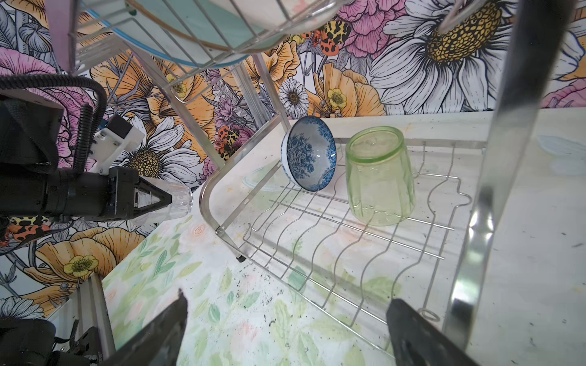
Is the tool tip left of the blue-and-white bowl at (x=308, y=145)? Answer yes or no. Yes
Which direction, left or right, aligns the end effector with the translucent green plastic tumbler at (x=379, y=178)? Right
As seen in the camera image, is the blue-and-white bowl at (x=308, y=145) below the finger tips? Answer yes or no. No
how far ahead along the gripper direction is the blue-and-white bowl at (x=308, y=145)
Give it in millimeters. 328 mm
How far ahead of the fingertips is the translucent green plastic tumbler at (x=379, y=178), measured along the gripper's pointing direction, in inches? 5.6 in
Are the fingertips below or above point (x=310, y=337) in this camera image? Above
